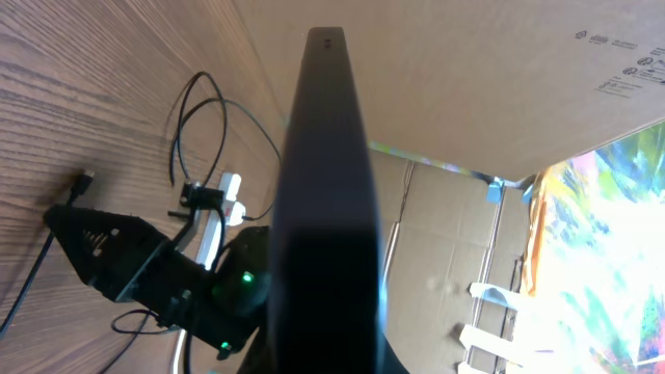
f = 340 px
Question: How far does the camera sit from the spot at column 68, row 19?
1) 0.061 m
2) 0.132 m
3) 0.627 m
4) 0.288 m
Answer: 4) 0.288 m

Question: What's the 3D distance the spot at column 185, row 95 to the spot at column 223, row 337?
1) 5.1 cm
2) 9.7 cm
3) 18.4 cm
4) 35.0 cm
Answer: 4) 35.0 cm

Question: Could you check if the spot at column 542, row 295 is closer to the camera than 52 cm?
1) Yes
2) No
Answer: 2) No

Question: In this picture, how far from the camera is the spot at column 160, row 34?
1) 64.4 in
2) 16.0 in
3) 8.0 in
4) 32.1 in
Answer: 2) 16.0 in

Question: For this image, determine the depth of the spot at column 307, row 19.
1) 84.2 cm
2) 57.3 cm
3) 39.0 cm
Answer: 2) 57.3 cm

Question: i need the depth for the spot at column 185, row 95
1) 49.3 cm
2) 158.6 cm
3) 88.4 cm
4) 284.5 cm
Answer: 1) 49.3 cm

